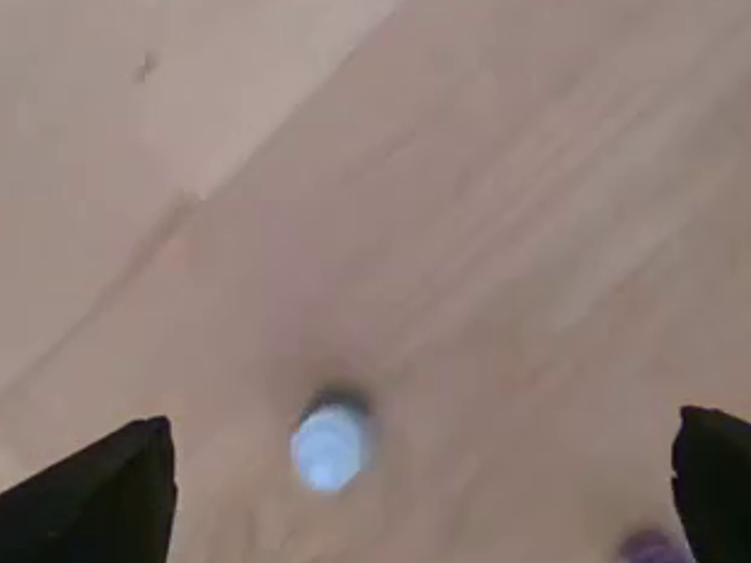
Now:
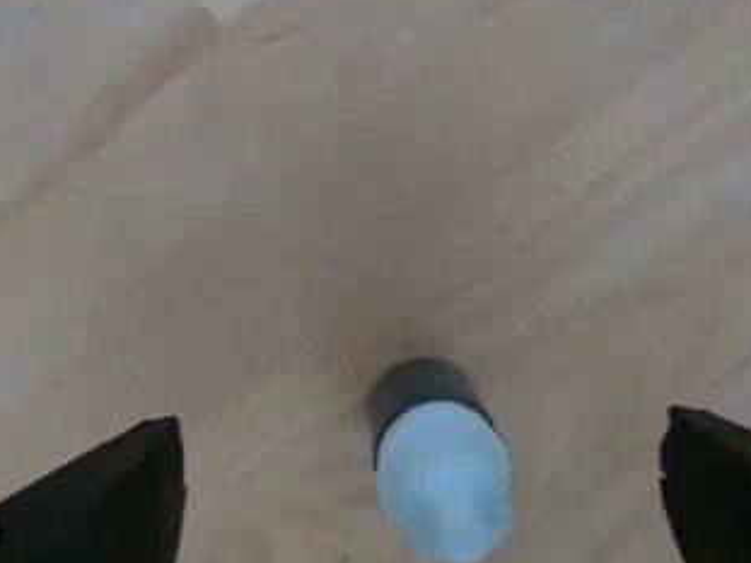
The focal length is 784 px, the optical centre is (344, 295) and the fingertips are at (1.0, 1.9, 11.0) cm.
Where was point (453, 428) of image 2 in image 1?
[351, 419]
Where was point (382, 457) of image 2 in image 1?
[306, 438]
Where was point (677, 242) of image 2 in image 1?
[490, 294]
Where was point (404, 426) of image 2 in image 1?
[318, 419]
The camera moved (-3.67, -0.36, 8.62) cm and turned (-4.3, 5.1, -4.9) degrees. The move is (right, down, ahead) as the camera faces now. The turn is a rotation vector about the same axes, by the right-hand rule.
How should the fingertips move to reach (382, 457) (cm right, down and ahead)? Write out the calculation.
Match in image 1: (306, 438)
Lens distortion: small
Without the rotation = (306, 438) rotated by (4.3, -5.1, 4.9) degrees = (227, 372)
Shift in x = 227 − 382 = -155 px
Pixels from centre = 227 − 344 = -117 px
Depth = (focal length × move right − pixels from centre × move ahead) / shift = (784 × (-3.67) − (-117) × 8.62) / (-155) = (-2877.28 − (-1008.54)) / (-155) = -1868.74 / (-155) = 12.1 cm
Right of the camera = (x − centre x) × depth / focal length = (382 − 344) × 12.1 / 784 = 0.6 cm
Down from the camera = (y − centre y) × depth / focal length = (457 − 295) × 12.1 / 784 = 2.5 cm
From the fingertips = (right, down, depth) − fingertips = (0.6, 2.5, 12.1) − (1.0, 1.9, 11.0) = (-0.4, 0.6, 1.1) cm
Is that point where the fingertips would close? maybe
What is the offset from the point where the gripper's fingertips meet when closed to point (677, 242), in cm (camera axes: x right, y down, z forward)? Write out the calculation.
Match in image 1: (490, 294)
Lens distortion: small
Without the rotation = (490, 294) rotated by (4.3, -5.1, 4.9) degrees = (421, 245)
Shift in x = 421 − 677 = -256 px
Pixels from centre = 421 − 344 = 77 px
Depth = (focal length × move right − pixels from centre × move ahead) / shift = (784 × (-3.67) − 77 × 8.62) / (-256) = (-2877.28 − 663.74) / (-256) = -3541.02 / (-256) = 13.8 cm
Right of the camera = (x − centre x) × depth / focal length = (677 − 344) × 13.8 / 784 = 5.9 cm
Down from the camera = (y − centre y) × depth / focal length = (242 − 295) × 13.8 / 784 = -0.9 cm
From the fingertips = (right, down, depth) − fingertips = (5.9, -0.9, 13.8) − (1.0, 1.9, 11.0) = (4.9, -2.8, 2.8) cm
Is that point where the fingertips would close? no
